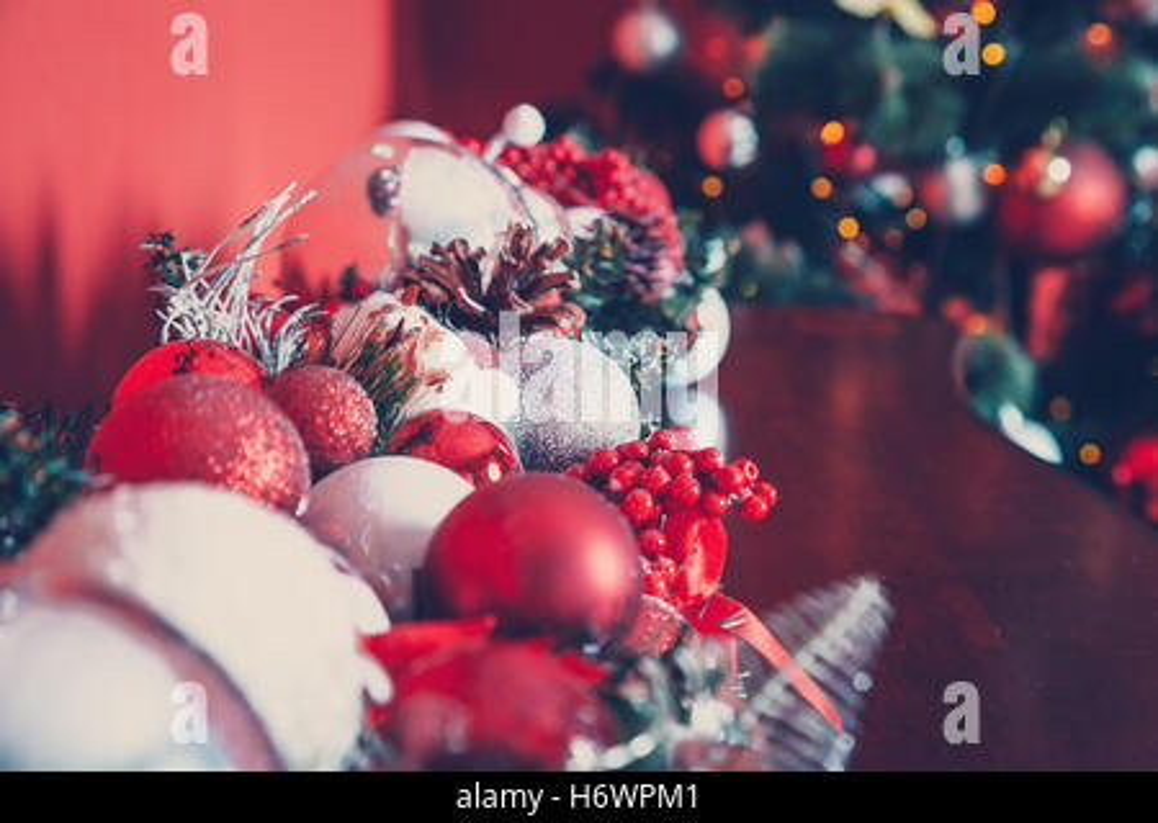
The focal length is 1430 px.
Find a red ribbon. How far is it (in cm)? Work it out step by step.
Position in the image: (762, 644)
Endpoints: (703, 603), (842, 723)
Span in pixels = sqrt((842 - 703)**2 + (723 - 603)**2) = 184 px
Actual span ~ 5.9 cm
Distance from the camera = focal length * actual span / span in pixels = 1430 * 5.9 / 184 = 45.9 cm
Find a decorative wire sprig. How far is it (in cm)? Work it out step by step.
Position in the image: (835, 667)
Endpoints: (788, 770), (860, 577)
Span in pixels = sqrt((860 - 788)**2 + (770 - 577)**2) = 206 px
Actual span ~ 6.7 cm
Distance from the camera = focal length * actual span / span in pixels = 1430 * 6.7 / 206 = 46.5 cm
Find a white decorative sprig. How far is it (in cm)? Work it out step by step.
Position in the image: (232, 299)
Endpoints: (220, 340), (292, 183)
Span in pixels = sqrt((292 - 220)**2 + (340 - 183)**2) = 173 px
Actual span ~ 5.9 cm
Distance from the camera = focal length * actual span / span in pixels = 1430 * 5.9 / 173 = 48.8 cm
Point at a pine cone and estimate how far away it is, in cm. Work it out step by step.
Position in the image: (497, 284)
Endpoints: (402, 276), (577, 286)
Span in pixels = sqrt((577 - 402)**2 + (286 - 276)**2) = 175 px
Actual span ~ 7.0 cm
Distance from the camera = focal length * actual span / span in pixels = 1430 * 7.0 / 175 = 57.2 cm
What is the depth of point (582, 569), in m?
0.38
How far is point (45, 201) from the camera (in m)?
0.50
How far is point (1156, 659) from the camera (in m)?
0.47
